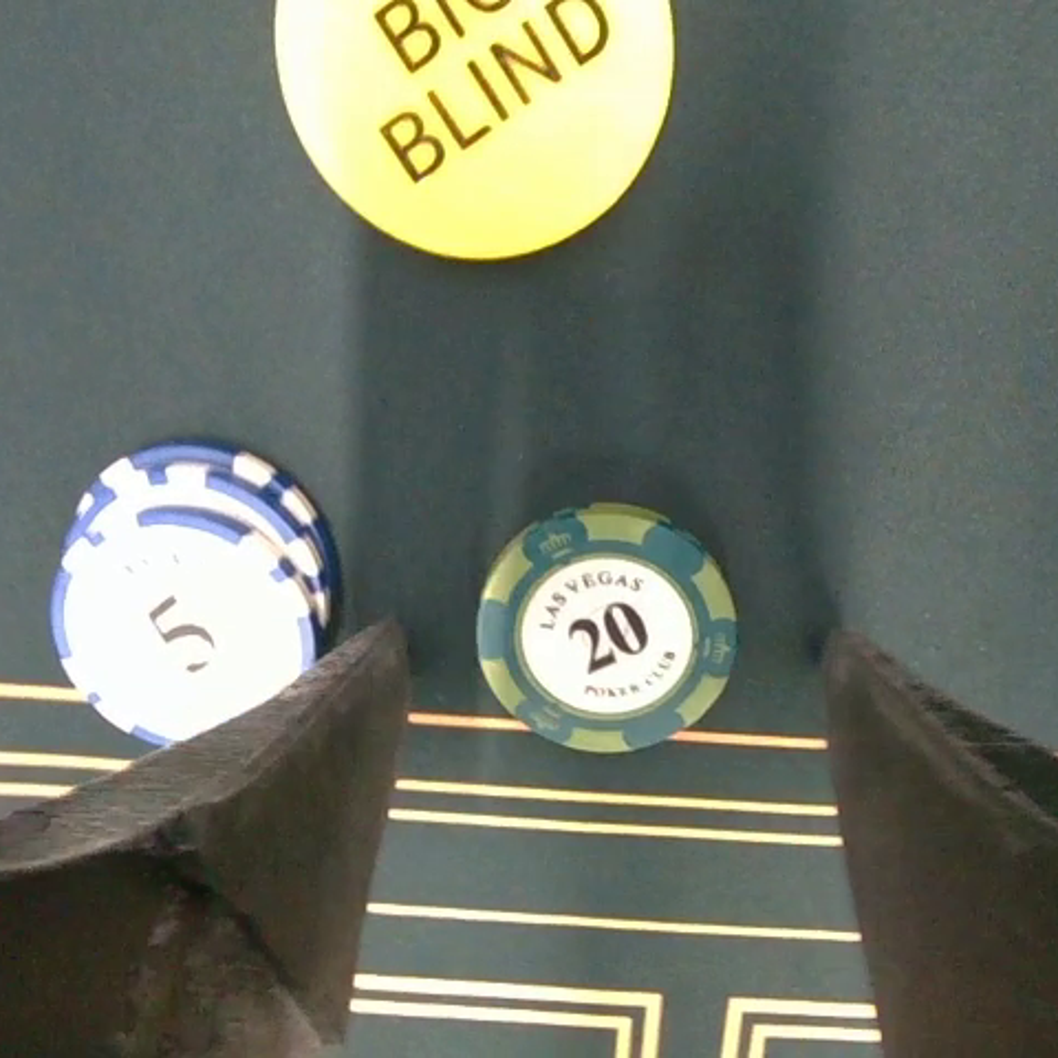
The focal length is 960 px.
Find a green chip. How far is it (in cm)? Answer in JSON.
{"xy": [609, 607], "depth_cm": 14.3}
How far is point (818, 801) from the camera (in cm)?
16.2
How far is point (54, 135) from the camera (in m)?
0.13
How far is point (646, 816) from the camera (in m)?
0.16
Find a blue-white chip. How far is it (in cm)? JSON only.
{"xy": [181, 607], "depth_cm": 14.0}
